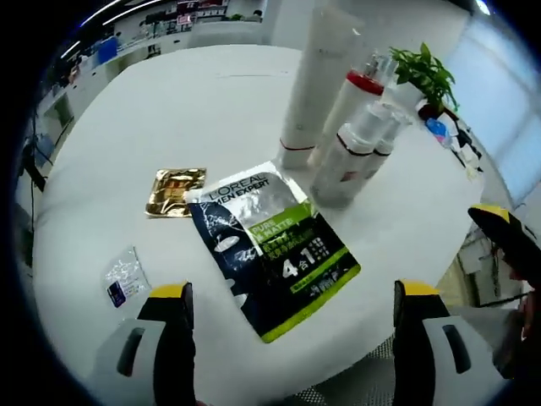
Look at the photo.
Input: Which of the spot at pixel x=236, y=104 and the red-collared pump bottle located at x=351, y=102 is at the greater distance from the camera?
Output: Ranking the spot at pixel x=236, y=104 and the red-collared pump bottle located at x=351, y=102 by depth, the farther comes out as the spot at pixel x=236, y=104.
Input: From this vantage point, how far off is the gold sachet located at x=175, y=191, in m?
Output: Seen from the camera, the gold sachet located at x=175, y=191 lies at a depth of 0.164m.
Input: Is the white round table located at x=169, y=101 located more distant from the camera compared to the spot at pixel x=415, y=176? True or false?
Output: False
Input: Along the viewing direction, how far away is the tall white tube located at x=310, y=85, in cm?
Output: Looking through the camera, the tall white tube located at x=310, y=85 is about 12.4cm away.
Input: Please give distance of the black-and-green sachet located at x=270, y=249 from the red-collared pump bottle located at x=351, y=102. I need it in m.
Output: The real-world distance between the black-and-green sachet located at x=270, y=249 and the red-collared pump bottle located at x=351, y=102 is approximately 0.163m.
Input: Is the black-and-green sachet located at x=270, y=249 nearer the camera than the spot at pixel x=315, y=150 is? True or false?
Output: True
